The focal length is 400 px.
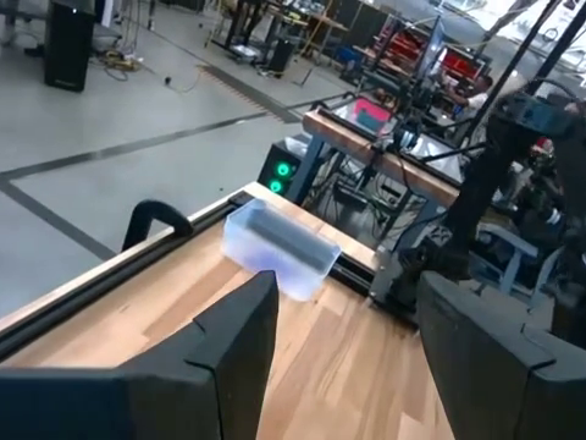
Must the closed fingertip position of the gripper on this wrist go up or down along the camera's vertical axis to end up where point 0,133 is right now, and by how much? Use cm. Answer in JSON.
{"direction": "up", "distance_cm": 48.8}

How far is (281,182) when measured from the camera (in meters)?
2.353

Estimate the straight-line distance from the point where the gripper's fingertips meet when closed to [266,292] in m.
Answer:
0.030

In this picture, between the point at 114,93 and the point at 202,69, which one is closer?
the point at 114,93

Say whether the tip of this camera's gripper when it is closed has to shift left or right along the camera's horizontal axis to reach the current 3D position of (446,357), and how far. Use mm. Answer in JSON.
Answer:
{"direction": "right", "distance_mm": 18}

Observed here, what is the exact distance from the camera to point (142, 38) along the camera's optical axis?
4949mm

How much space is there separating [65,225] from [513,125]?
73.30 inches

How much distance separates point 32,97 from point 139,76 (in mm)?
1319

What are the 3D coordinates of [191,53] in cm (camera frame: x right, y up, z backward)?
(-133.0, 218.4, -525.8)

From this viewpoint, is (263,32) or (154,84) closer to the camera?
(154,84)

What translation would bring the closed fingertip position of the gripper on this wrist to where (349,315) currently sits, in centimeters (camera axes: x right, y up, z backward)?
(8.0, -14.2, -55.5)

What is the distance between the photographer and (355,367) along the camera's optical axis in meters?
0.570

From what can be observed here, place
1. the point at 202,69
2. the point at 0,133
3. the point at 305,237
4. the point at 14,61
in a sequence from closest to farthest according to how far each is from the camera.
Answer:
the point at 305,237, the point at 0,133, the point at 14,61, the point at 202,69

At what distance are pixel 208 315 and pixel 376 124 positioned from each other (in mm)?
1971

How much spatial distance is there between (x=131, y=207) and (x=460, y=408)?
2245 millimetres

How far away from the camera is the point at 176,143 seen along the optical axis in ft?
9.839

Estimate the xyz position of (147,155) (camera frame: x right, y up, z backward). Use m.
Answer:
(-0.961, 0.423, -2.668)

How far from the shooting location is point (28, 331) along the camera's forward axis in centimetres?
41.3

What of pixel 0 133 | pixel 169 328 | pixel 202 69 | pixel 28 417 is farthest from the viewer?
pixel 202 69

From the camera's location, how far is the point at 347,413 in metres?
0.497

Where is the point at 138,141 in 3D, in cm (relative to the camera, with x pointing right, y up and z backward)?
(-106.7, 54.6, -280.0)

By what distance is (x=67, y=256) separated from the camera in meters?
1.686

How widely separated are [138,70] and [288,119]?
5.411 ft

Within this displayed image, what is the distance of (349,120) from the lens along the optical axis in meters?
1.910

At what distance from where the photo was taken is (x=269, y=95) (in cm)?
506.5

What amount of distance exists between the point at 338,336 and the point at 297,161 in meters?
1.724

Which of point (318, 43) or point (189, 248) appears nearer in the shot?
point (189, 248)
